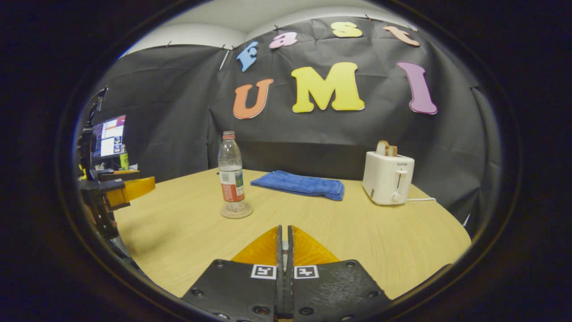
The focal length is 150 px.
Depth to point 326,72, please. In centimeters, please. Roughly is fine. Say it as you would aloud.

fifty-seven centimetres

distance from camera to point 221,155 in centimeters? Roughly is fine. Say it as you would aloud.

thirty centimetres

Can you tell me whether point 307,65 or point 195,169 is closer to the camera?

point 307,65

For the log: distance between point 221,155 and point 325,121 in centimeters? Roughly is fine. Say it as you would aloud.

fifty-one centimetres

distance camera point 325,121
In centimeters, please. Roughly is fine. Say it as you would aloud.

sixty-three centimetres

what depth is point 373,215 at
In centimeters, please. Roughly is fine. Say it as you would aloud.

thirty-one centimetres

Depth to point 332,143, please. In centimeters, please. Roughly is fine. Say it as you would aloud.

sixty-two centimetres

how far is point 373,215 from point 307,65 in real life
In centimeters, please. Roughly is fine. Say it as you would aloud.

eighty-six centimetres

